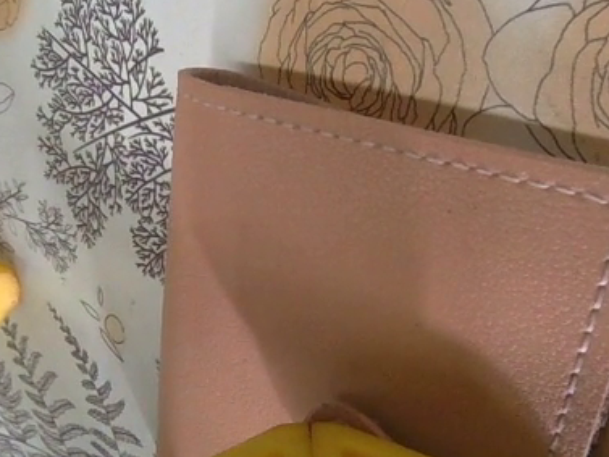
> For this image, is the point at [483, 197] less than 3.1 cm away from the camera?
no
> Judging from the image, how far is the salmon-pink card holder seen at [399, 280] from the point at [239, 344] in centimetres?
3.4 cm
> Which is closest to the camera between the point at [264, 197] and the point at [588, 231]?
the point at [588, 231]
